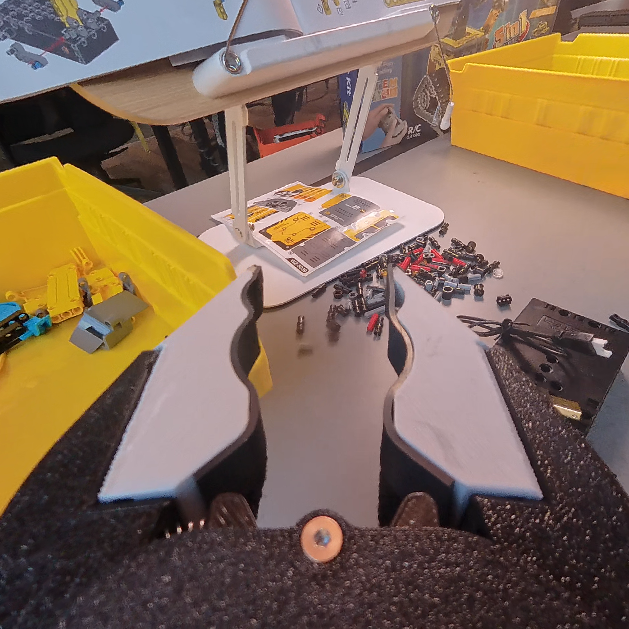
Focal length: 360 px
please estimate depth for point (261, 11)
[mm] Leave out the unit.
198
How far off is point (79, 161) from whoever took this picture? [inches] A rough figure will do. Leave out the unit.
73
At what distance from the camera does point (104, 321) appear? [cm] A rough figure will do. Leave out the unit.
27
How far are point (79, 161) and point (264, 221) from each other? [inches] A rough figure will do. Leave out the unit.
77
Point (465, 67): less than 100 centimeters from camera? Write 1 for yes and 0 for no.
1
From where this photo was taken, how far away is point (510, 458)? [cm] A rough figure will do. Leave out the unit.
7
